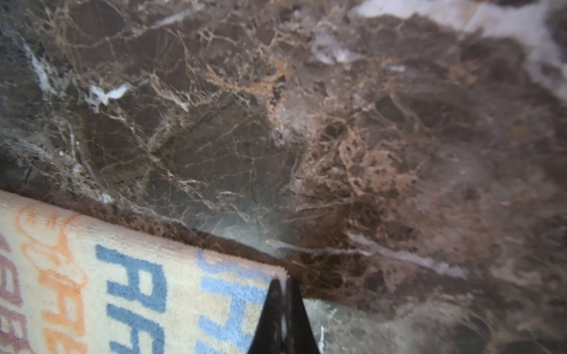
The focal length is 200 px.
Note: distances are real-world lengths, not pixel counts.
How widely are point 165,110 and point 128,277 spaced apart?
0.300 feet

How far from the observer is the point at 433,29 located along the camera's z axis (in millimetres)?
67

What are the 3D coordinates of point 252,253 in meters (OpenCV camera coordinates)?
(-0.015, 0.036, 0.100)

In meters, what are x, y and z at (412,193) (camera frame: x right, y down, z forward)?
(0.051, 0.006, 0.077)

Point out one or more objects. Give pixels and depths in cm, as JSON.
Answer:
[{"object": "towel", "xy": [122, 291], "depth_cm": 11.7}]

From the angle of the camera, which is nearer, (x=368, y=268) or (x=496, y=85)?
(x=496, y=85)

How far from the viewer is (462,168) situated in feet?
0.236

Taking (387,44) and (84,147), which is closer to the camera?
(387,44)

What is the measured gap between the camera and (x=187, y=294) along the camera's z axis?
106 mm

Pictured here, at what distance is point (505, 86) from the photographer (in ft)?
0.213

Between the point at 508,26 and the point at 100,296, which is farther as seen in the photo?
the point at 100,296

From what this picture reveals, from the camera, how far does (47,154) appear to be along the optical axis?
0.402 ft

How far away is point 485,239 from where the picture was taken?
0.243ft

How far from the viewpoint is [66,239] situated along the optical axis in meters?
0.119

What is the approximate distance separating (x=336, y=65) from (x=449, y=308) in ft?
0.338

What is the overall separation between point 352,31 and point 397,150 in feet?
0.146

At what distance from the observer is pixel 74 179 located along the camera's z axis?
12.1cm

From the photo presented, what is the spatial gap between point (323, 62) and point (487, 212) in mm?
80
